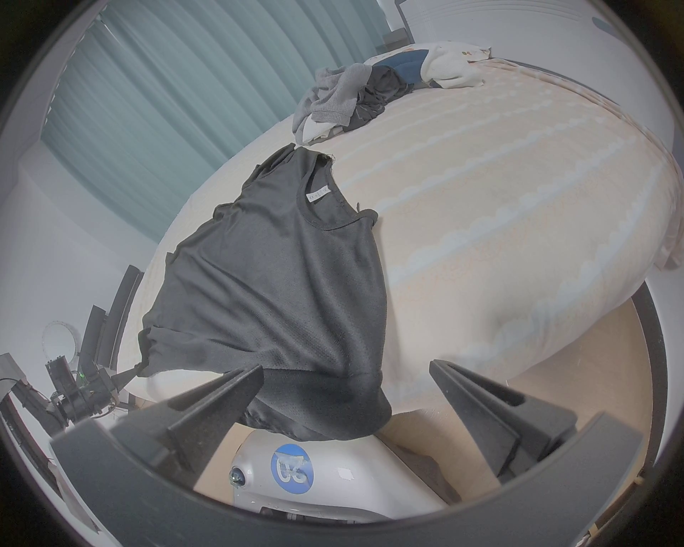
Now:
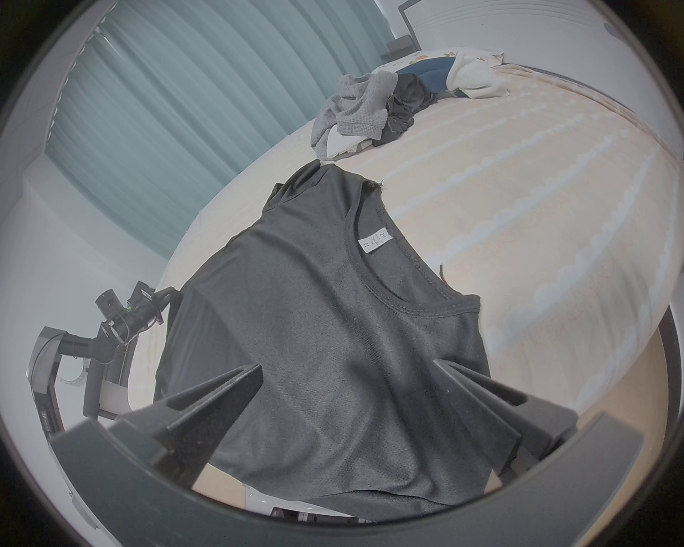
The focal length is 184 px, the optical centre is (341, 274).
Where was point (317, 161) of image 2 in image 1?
[292, 145]
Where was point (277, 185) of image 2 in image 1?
[256, 166]
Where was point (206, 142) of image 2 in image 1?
[199, 127]
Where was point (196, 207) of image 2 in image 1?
[187, 191]
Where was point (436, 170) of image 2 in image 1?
[386, 149]
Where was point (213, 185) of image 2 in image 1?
[206, 171]
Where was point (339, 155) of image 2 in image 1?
[314, 140]
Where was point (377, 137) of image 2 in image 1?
[346, 123]
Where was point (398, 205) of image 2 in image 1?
[346, 178]
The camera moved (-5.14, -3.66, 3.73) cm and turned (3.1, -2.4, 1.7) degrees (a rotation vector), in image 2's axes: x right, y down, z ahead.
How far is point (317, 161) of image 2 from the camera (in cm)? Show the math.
In image 1: (292, 145)
Lens distortion: too large to triangulate
Estimated depth ≈ 33.2 cm
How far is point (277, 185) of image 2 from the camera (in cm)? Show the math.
In image 1: (256, 166)
Lens distortion: too large to triangulate
Estimated depth ≈ 37.6 cm
